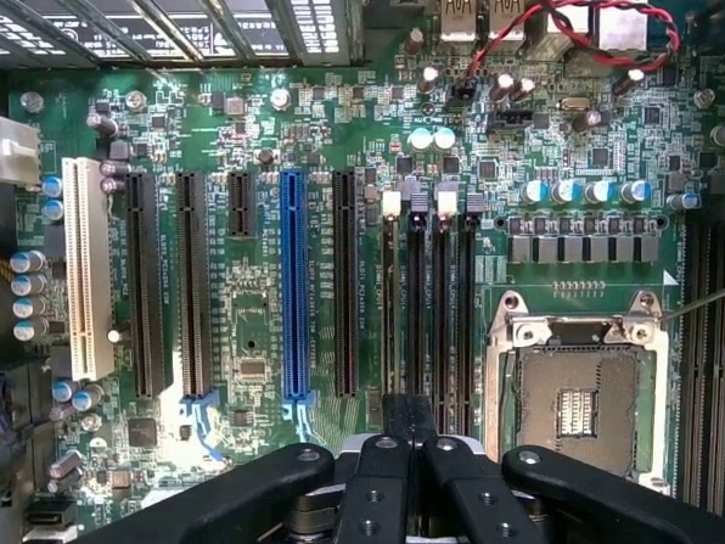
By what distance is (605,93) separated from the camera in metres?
0.192

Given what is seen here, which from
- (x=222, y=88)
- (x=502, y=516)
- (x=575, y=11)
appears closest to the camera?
(x=502, y=516)

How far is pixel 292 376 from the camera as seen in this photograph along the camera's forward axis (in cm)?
19.2

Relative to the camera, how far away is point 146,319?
0.632 feet

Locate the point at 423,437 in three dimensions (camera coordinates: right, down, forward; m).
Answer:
(0.016, 0.043, 0.125)

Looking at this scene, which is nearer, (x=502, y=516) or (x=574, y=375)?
(x=502, y=516)

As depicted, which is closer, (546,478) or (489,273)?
(546,478)

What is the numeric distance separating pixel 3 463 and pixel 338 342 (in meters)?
0.117

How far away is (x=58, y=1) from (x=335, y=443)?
0.601ft

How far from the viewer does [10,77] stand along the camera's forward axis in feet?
0.636

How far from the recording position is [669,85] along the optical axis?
0.629 feet

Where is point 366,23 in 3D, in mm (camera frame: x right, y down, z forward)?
(2, -97, 187)

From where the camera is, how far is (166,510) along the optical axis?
0.082 metres

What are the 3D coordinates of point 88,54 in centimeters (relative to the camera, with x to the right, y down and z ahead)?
(-10.5, -8.4, 18.3)

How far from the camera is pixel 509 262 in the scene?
7.72 inches

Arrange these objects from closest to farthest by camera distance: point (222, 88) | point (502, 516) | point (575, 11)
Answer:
1. point (502, 516)
2. point (575, 11)
3. point (222, 88)

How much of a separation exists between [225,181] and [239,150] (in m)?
0.014

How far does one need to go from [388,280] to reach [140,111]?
12.3cm

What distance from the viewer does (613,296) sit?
197 millimetres

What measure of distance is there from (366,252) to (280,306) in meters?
0.042

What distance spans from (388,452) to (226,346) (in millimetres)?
112

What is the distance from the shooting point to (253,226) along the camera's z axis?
19.4 cm
